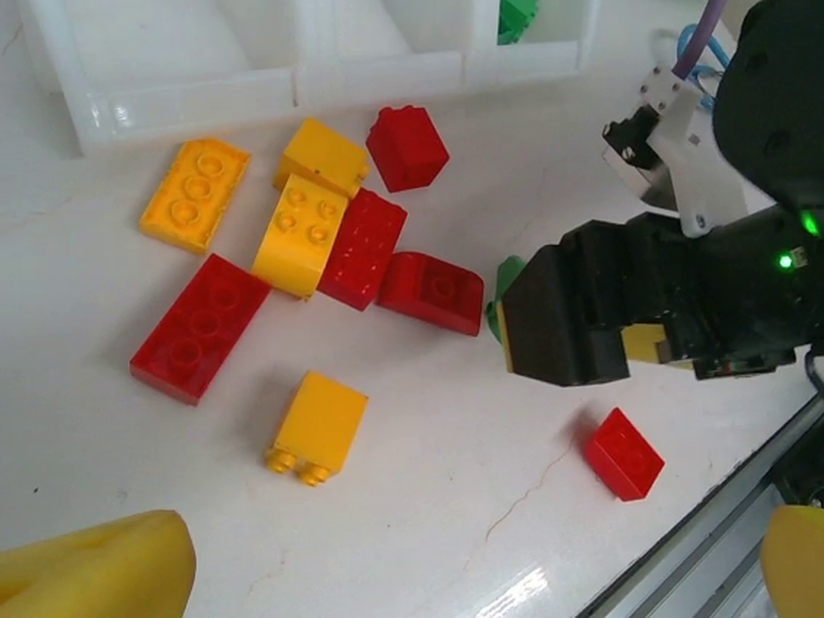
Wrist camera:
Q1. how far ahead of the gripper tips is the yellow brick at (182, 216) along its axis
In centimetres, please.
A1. Approx. 20.5 centimetres.

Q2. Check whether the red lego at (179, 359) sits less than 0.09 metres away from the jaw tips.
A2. No.

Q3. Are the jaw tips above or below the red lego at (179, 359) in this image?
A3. Below.

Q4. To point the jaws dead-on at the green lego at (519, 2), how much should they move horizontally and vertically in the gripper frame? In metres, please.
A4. Right 0.036 metres / up 0.107 metres.

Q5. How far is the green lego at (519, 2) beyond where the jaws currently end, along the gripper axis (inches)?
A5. Approx. 17.1 inches.

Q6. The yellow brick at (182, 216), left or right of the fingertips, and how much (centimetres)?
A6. Left 14.3 centimetres.

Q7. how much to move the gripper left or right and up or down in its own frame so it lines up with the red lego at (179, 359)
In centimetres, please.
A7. Left 12.6 centimetres / down 4.7 centimetres.

